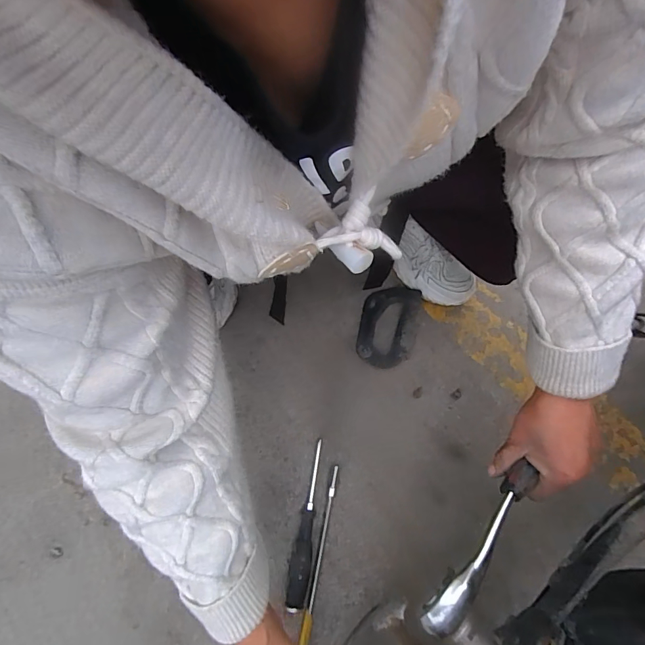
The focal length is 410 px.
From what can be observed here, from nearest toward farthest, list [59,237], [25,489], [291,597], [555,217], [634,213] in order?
[59,237] → [634,213] → [555,217] → [291,597] → [25,489]

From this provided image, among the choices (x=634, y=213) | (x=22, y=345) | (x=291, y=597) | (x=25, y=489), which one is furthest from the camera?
(x=25, y=489)

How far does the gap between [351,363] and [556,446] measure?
0.35 m

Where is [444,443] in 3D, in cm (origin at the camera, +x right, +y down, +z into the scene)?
(18.9, 18.6, 63.1)

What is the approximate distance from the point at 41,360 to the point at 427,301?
0.59 m

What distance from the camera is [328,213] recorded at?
279mm

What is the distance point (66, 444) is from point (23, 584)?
421 millimetres

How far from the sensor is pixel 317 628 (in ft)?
1.71

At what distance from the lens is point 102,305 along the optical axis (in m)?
0.23

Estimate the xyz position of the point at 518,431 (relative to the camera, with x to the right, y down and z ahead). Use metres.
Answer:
(0.192, 0.107, 0.400)

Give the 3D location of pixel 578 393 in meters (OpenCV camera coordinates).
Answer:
(0.226, 0.063, 0.359)

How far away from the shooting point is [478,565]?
1.167 ft

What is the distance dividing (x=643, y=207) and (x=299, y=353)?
488mm

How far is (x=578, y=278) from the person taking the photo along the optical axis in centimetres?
33.5

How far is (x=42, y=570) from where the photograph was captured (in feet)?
1.83

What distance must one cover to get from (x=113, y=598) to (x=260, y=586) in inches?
11.13

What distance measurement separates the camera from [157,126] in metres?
0.15

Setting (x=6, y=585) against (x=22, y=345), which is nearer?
(x=22, y=345)

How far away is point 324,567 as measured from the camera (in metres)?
0.55

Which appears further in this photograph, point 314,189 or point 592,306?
point 592,306

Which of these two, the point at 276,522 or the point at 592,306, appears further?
the point at 276,522

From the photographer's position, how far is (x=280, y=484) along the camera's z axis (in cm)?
59.5

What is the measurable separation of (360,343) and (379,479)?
21.2cm
